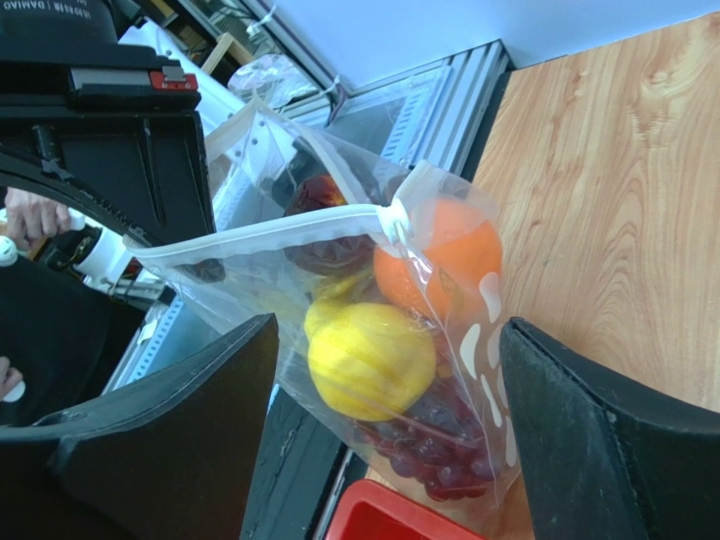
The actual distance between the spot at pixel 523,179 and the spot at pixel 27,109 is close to 15.4 inches.
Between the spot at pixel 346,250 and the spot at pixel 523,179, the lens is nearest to the spot at pixel 346,250.
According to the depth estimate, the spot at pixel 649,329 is 12.3 inches from the camera.
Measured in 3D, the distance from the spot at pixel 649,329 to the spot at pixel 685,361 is 1.2 inches.
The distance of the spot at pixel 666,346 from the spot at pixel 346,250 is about 9.3 inches.
